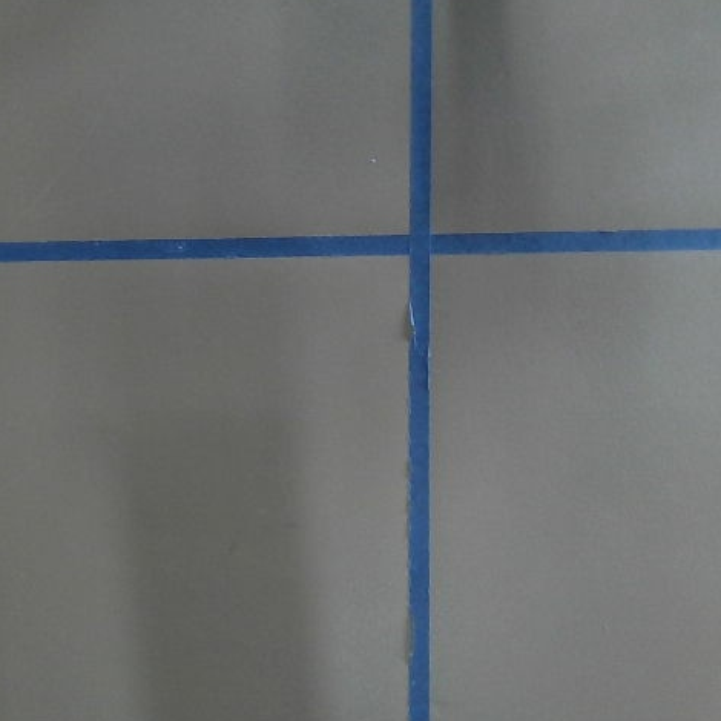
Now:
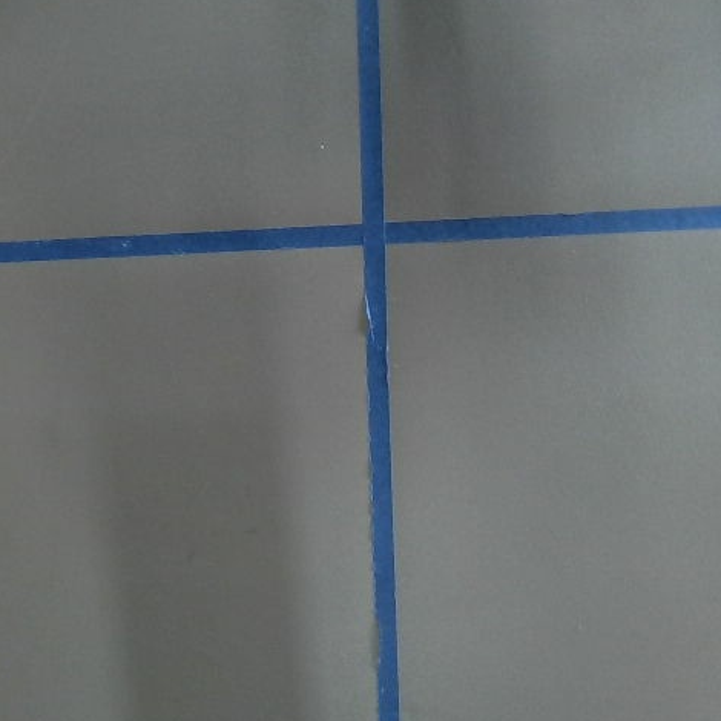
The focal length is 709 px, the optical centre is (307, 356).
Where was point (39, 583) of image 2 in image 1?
[85, 569]
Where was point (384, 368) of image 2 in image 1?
[425, 373]
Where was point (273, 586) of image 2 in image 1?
[312, 579]
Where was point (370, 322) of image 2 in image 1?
[413, 329]
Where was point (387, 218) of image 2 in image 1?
[433, 230]
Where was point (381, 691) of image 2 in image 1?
[412, 684]
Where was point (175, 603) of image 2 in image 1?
[216, 593]
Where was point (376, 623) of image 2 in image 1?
[410, 618]
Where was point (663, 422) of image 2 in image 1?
[692, 433]
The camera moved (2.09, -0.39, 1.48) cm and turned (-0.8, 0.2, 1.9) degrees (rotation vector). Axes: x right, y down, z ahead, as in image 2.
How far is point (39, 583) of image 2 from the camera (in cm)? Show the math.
In image 1: (85, 569)
Lens distortion: small
Without the rotation = (85, 569) rotated by (0.8, -0.2, -1.9) degrees = (90, 566)
Disparity in x = 90 − 39 = 51 px
Pixels from centre = 90 − 307 = -217 px
Depth = (focal length × move right − pixels from centre × move ahead) ÷ disparity = (709 × 2.09 − (-217) × 1.48) ÷ 51 = (1481.81 − (-321.16)) ÷ 51 = 1802.97 ÷ 51 = 35.4 cm
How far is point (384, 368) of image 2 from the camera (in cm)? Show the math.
In image 1: (425, 373)
Lens distortion: small
Without the rotation = (425, 373) rotated by (0.8, -0.2, -1.9) degrees = (423, 359)
Disparity in x = 423 − 384 = 39 px
Pixels from centre = 423 − 307 = 116 px
Depth = (focal length × move right − pixels from centre × move ahead) ÷ disparity = (709 × 2.09 − 116 × 1.48) ÷ 39 = (1481.81 − 171.68) ÷ 39 = 1310.13 ÷ 39 = 33.6 cm
